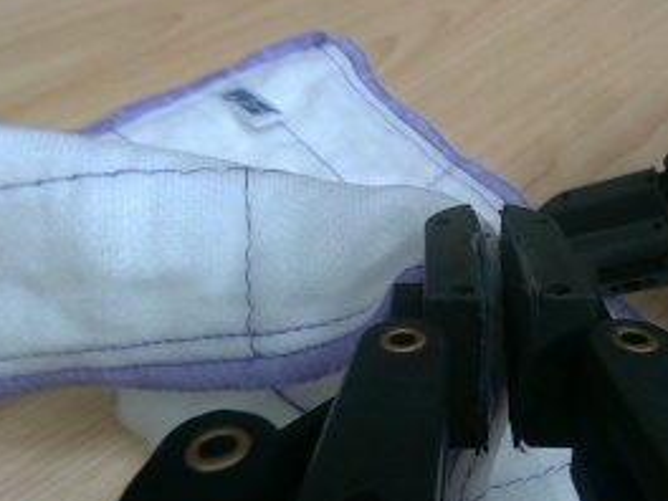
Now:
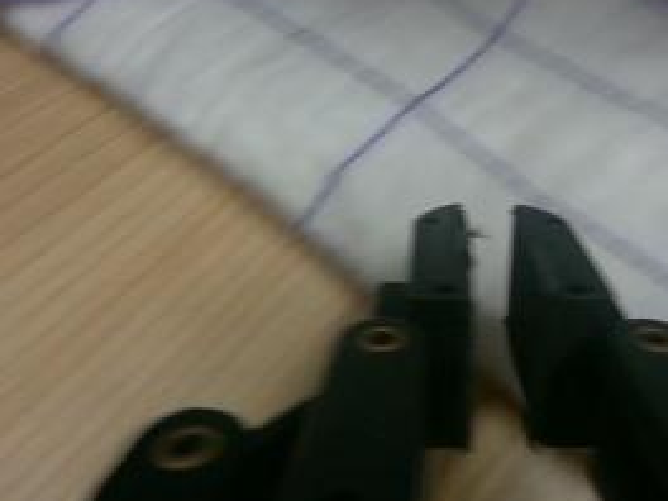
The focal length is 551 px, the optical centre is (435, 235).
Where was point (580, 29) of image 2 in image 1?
out of view
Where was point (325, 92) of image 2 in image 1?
hidden
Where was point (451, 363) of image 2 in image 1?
on the gripper
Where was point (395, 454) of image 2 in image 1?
on the gripper
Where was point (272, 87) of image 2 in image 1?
hidden
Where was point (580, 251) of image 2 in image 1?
on the gripper
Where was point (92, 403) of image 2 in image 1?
out of view
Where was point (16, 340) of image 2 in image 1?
out of view
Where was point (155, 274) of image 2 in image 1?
out of view
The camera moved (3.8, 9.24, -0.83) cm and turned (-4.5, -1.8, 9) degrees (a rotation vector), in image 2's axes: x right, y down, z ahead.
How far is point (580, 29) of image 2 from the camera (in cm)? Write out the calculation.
In image 1: out of view, so can't triangulate
Depth by eye ≈ 17.6 cm
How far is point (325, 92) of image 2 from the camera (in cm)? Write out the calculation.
In image 1: hidden, so can't triangulate
Depth by eye ≈ 15.5 cm
